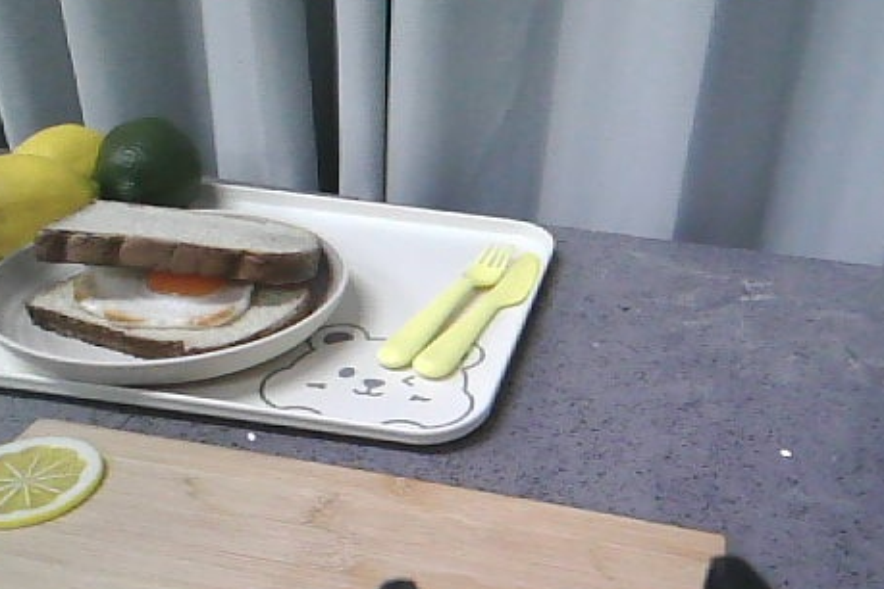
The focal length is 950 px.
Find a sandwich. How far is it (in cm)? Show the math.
Pixel: (170, 281)
Endpoints: (73, 273), (316, 300)
Size in the image = √((316 − 73)² + (300 − 273)²) = 244 px
Physical size ≈ 14.0 cm
Distance = focal length × physical size / size in the image = 950 × 14.0 / 244 = 54.5 cm
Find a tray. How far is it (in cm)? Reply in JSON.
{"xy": [330, 387], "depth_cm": 51.0}
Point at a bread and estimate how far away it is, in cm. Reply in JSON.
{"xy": [145, 237], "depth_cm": 51.1}
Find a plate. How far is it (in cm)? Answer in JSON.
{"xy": [22, 276], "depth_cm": 54.6}
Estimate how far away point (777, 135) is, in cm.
70.5
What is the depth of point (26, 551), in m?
0.378
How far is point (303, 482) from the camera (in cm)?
42.2
